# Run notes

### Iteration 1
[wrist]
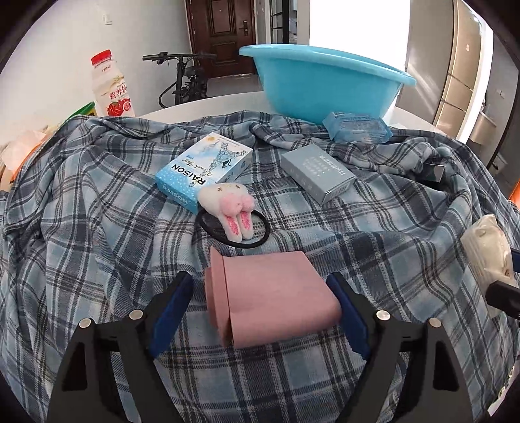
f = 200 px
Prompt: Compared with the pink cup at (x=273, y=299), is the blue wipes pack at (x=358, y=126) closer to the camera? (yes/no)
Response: No.

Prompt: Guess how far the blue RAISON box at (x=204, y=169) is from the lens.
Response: Roughly 0.175 m.

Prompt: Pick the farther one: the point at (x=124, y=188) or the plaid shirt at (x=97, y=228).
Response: The point at (x=124, y=188).


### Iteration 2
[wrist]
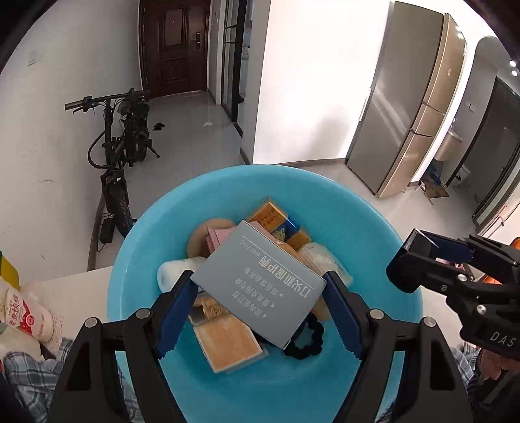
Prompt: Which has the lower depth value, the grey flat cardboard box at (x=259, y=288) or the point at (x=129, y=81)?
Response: The grey flat cardboard box at (x=259, y=288).

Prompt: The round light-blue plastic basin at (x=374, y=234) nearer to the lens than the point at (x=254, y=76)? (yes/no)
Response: Yes.

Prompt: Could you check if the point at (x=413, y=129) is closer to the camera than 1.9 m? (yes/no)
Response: Yes.

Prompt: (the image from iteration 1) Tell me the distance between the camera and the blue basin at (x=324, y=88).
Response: Roughly 0.204 m.


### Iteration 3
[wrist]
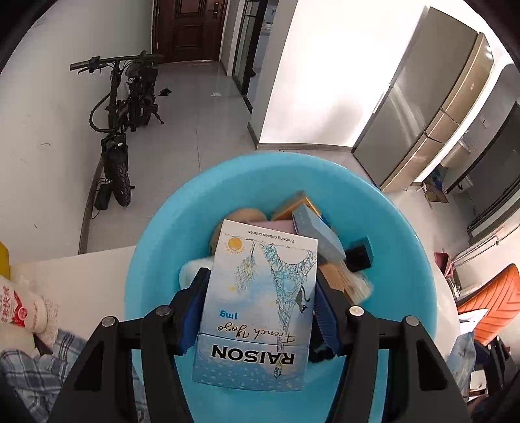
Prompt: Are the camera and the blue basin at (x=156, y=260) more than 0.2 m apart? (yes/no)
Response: No.

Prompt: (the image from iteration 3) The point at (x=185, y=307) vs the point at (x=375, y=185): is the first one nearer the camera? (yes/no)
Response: Yes.

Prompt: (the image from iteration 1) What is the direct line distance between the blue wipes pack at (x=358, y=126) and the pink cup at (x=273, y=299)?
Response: Roughly 0.220 m.

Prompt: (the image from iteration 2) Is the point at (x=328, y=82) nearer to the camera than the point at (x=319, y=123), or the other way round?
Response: The point at (x=328, y=82).

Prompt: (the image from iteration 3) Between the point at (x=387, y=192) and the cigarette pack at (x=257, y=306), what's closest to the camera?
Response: The cigarette pack at (x=257, y=306).

